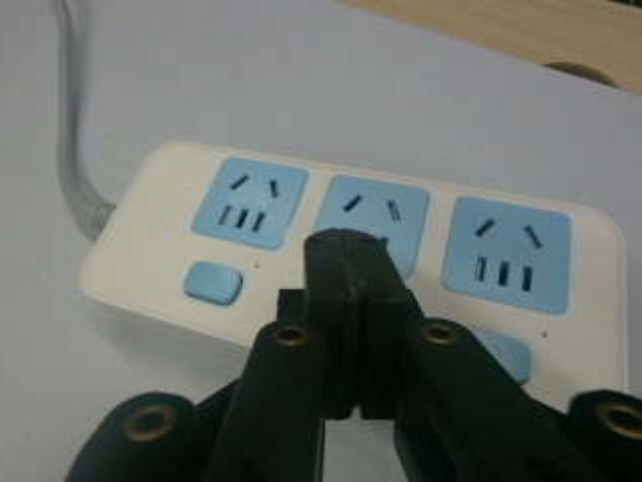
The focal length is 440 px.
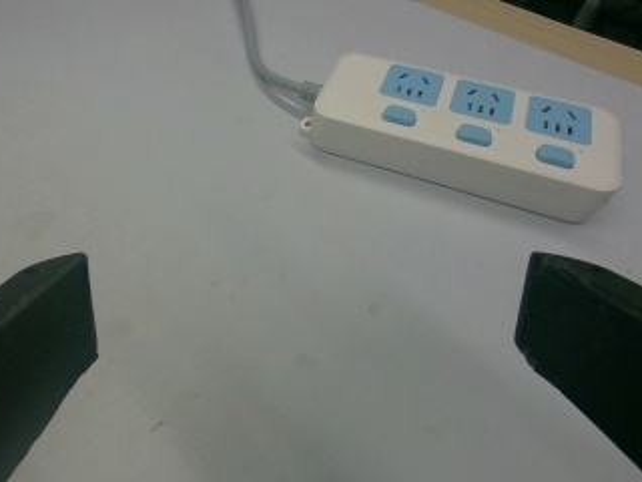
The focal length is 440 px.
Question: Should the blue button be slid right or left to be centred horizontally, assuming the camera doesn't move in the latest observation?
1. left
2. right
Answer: 1

